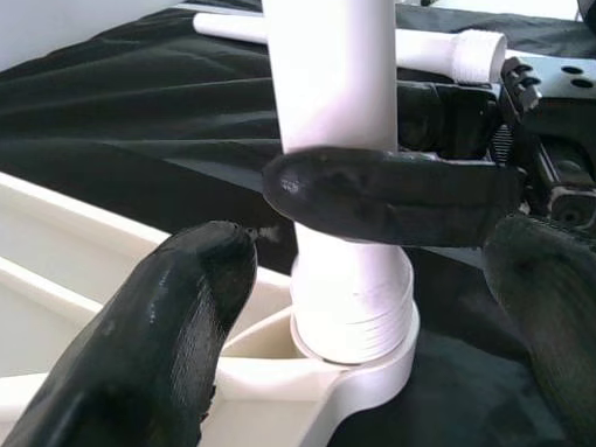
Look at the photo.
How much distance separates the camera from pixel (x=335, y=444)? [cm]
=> 19.5cm
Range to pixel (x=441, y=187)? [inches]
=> 4.5in
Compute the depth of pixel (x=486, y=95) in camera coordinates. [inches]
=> 6.5in
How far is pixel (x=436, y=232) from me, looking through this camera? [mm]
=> 117mm
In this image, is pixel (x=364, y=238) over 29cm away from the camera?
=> no
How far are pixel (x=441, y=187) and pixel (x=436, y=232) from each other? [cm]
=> 1.2cm
